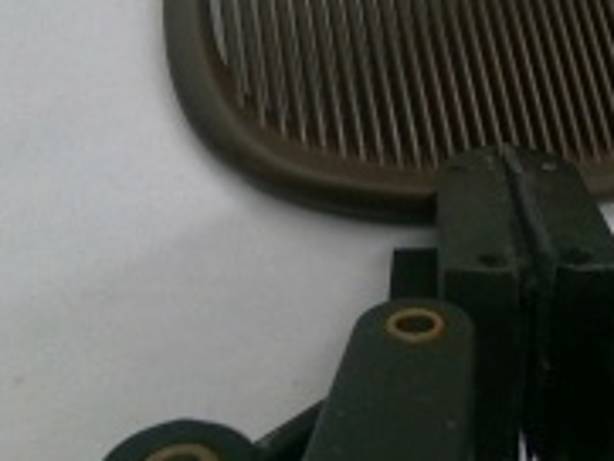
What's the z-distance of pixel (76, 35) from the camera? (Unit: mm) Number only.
108
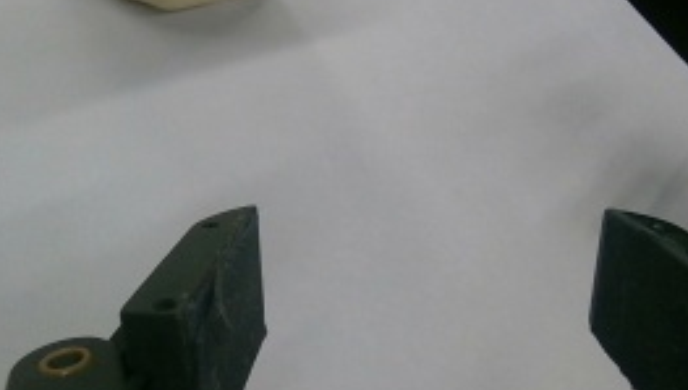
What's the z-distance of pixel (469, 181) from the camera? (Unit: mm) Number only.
263
